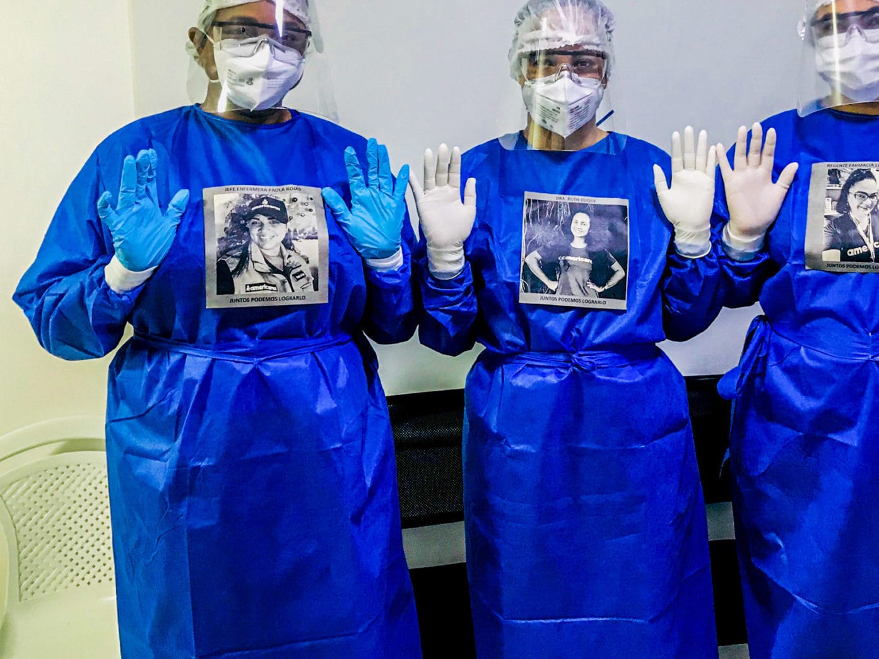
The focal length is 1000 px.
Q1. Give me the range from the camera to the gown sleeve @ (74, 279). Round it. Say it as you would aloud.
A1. Five feet.

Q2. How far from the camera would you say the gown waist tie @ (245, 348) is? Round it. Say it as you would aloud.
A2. Five feet.

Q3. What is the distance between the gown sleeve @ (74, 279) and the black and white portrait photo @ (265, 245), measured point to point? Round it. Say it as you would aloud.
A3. One foot.

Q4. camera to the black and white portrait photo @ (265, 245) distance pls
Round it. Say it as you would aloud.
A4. Five feet.

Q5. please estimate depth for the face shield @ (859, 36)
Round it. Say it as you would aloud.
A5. Six feet.

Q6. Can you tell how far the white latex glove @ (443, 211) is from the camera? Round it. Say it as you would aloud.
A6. Six feet.

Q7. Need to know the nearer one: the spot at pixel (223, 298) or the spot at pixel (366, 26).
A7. The spot at pixel (223, 298).

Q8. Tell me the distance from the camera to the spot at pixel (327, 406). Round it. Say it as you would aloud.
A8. Five feet.

